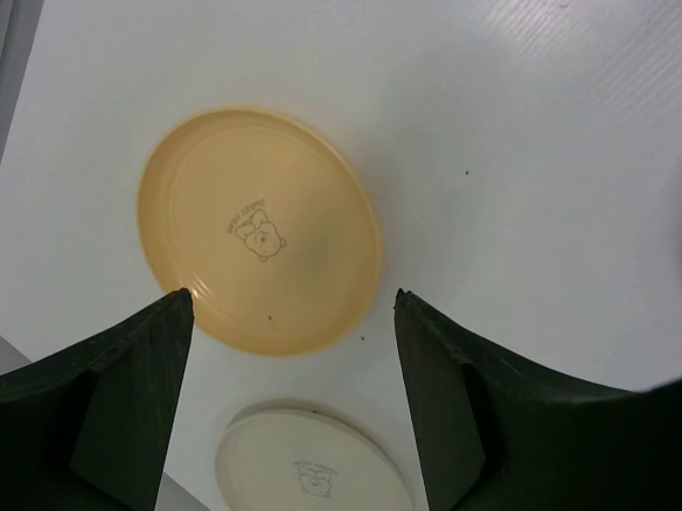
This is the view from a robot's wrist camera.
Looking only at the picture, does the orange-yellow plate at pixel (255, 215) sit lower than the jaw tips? No.
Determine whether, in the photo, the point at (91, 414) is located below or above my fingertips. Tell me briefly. In the photo, the point at (91, 414) is below the fingertips.
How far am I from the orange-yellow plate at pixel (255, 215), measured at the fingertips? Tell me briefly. The orange-yellow plate at pixel (255, 215) is 8.5 inches away.
